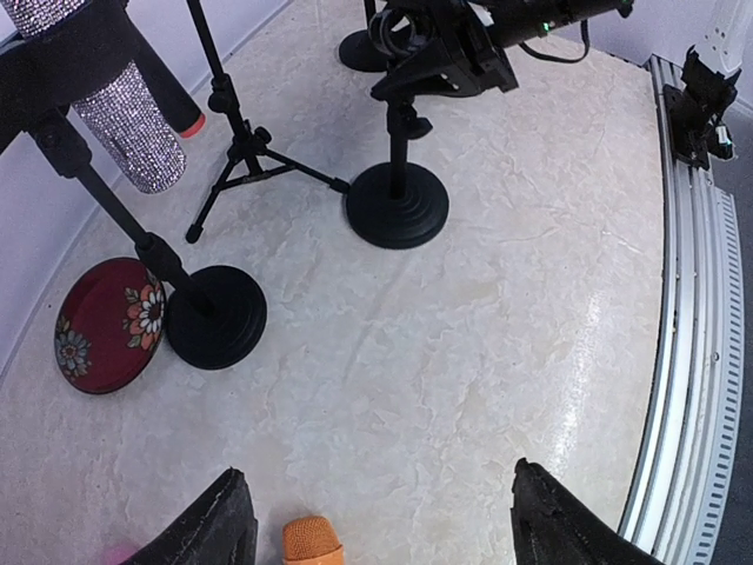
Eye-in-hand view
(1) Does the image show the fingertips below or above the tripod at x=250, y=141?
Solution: The fingertips appear below the tripod at x=250, y=141 in the image.
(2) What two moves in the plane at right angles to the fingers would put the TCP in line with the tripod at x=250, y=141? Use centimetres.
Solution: 13.8 centimeters to the left and 4.0 centimeters up to line up with the tripod at x=250, y=141.
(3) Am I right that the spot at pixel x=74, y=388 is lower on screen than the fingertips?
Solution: No.
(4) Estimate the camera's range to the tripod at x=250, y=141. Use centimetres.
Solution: Maybe 42.0 centimeters.
